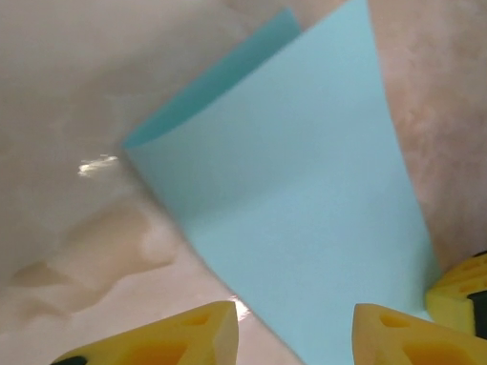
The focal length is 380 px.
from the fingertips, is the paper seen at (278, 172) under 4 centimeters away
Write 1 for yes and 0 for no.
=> 0
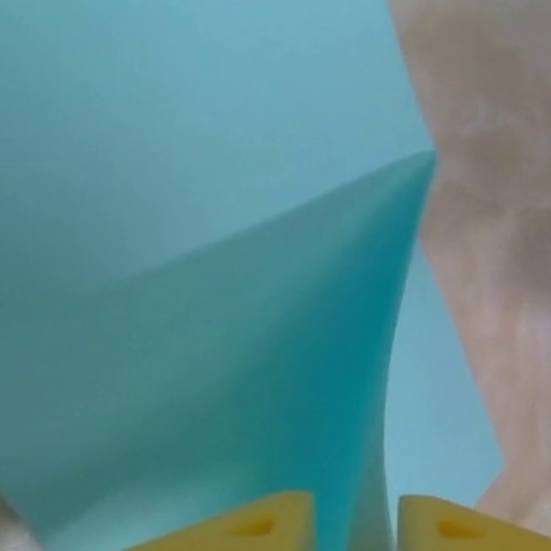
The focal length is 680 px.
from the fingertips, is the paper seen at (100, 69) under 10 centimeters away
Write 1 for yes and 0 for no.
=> 1
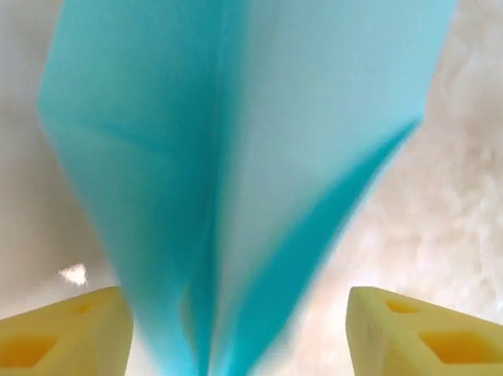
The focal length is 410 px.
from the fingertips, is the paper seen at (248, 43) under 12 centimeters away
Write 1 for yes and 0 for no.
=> 1
